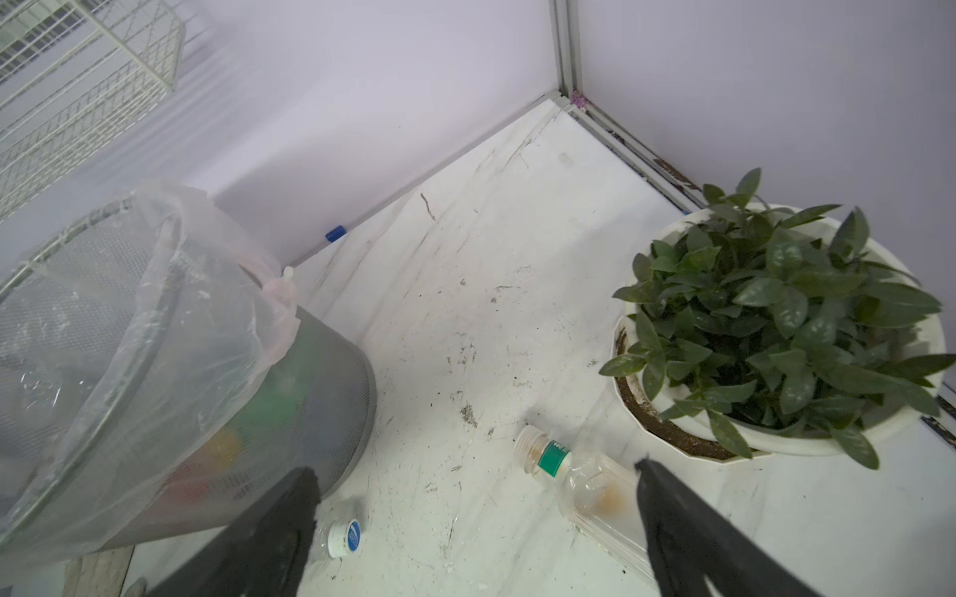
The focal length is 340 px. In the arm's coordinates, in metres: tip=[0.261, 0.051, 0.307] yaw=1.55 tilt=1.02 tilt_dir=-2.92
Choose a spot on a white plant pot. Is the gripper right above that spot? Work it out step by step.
White plant pot: at (790, 442)
Where the gripper would land: (576, 485)
Offset right in the picture ≈ 0.134 m
Offset up in the picture ≈ 0.018 m
Picture right, in the arm's axes = (cos(yaw), sin(yaw)) = (cos(1.55), sin(1.55)) = (0.021, 1.000)
Picture up, in the arm's axes = (-sin(yaw), cos(yaw)) = (-1.000, 0.021)
Move = offset right × picture right + offset up × picture up = 0.134 × (0.021, 1.000) + 0.018 × (-1.000, 0.021) = (-0.015, 0.134) m
New position = tip + move = (0.261, 0.051) + (-0.015, 0.134) = (0.246, 0.185) m
Length of the move = √((-0.015)² + 0.134²) = 0.135 m
Lined up (within 0.02 m)? 0.135 ≥ 0.02, so no
